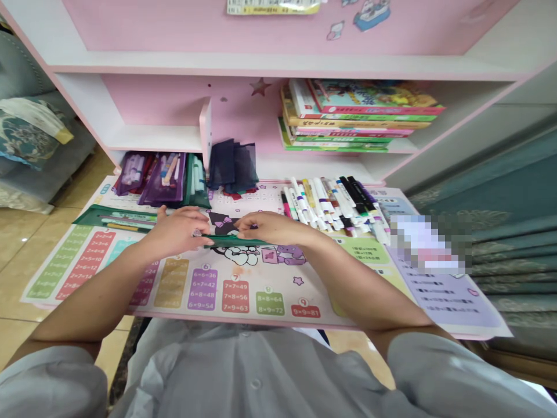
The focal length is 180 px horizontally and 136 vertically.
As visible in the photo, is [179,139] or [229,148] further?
[229,148]

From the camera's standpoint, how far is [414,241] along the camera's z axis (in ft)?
1.672

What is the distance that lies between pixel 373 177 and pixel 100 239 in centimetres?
75.7

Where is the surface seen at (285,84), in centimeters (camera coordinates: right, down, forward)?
(1.1, -35.8, 41.9)

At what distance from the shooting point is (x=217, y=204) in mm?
429

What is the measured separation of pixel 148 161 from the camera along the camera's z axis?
1.324 feet

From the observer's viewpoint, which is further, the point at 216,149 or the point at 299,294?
the point at 216,149

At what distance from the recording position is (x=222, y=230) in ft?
1.283

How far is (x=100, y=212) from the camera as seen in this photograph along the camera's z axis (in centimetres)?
30.8

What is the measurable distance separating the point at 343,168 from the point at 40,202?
60.97 inches

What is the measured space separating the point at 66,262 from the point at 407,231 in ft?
2.354

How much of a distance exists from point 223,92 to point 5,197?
4.185 ft

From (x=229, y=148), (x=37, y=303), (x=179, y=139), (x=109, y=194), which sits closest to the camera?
(x=37, y=303)

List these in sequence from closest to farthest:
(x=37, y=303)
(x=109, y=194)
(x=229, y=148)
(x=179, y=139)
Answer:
(x=37, y=303)
(x=109, y=194)
(x=179, y=139)
(x=229, y=148)

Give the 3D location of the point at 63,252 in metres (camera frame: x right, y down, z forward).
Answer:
(-0.413, 0.117, 0.237)

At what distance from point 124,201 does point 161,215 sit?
19.5 cm

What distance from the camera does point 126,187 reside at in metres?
0.347

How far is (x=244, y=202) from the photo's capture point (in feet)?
1.504

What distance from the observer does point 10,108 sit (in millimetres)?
474

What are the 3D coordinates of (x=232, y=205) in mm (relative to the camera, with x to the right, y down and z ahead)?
(-113, -12, 441)

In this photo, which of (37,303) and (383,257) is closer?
(37,303)

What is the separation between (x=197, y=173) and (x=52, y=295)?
429mm

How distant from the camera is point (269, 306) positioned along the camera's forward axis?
32.4 cm
